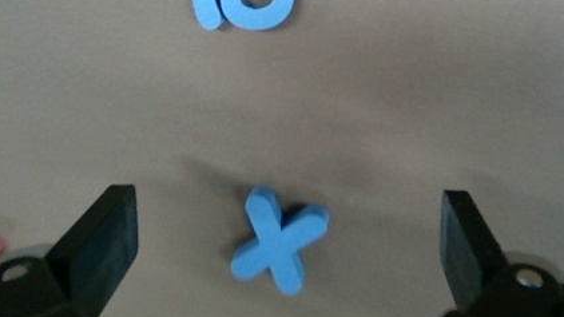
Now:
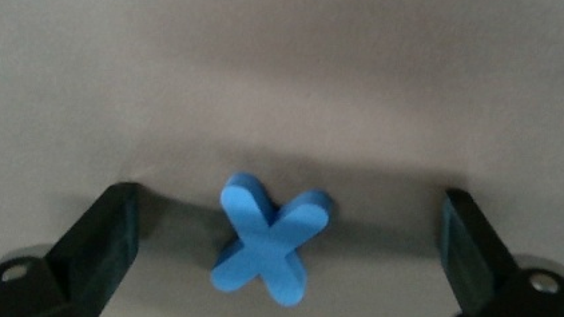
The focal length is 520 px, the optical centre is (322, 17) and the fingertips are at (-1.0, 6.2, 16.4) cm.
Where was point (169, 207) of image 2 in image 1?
[201, 209]
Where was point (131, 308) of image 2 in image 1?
[160, 287]
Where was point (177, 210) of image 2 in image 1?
[208, 211]
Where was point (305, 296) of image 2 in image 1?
[303, 287]
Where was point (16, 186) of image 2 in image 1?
[84, 182]
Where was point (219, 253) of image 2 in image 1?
[239, 248]
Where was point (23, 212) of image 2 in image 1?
[86, 202]
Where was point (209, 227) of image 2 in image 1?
[233, 226]
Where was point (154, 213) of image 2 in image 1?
[189, 212]
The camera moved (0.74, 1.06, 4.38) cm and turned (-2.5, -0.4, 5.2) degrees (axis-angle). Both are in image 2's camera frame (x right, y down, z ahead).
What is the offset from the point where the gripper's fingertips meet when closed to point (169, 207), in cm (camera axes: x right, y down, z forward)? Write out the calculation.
Match in image 1: (201, 209)
Lens distortion: small
With the camera's turn undone = (201, 209) rotated by (2.5, 0.4, -5.2) degrees = (223, 193)
Disparity in x = 223 - 169 = 54 px
Pixels from centre = 223 - 322 = -99 px
Depth = (focal length · move right - pixels from centre · move ahead) / disparity = (520 · 0.74 - (-99) · 4.38) / 54 = (384.8 - (-433.62)) / 54 = 818.42 / 54 = 15.2 cm
Right of the camera = (x - centre x) · depth / focal length = (169 - 322) · 15.2 / 520 = -4.5 cm
Down from the camera = (y - centre y) · depth / focal length = (207 - 17) · 15.2 / 520 = 5.6 cm
From the fingertips = (right, down, depth) - fingertips = (-4.5, 5.6, 15.2) - (-1.0, 6.2, 16.4) = (-3.5, -0.6, -1.2) cm
Between the fingers? maybe
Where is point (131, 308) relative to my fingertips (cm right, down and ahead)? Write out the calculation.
Match in image 1: (160, 287)
Lens distortion: small
With the camera's turn undone = (160, 287) rotated by (2.5, 0.4, -5.2) degrees = (191, 271)
Disparity in x = 191 - 131 = 60 px
Pixels from centre = 191 - 322 = -131 px
Depth = (focal length · move right - pixels from centre · move ahead) / disparity = (520 · 0.74 - (-131) · 4.38) / 60 = (384.8 - (-573.78)) / 60 = 958.58 / 60 = 16.0 cm
Right of the camera = (x - centre x) · depth / focal length = (131 - 322) · 16.0 / 520 = -5.9 cm
Down from the camera = (y - centre y) · depth / focal length = (308 - 17) · 16.0 / 520 = 9.0 cm
From the fingertips = (right, down, depth) - fingertips = (-5.9, 9.0, 16.0) - (-1.0, 6.2, 16.4) = (-4.9, 2.8, -0.4) cm
Between the fingers? no
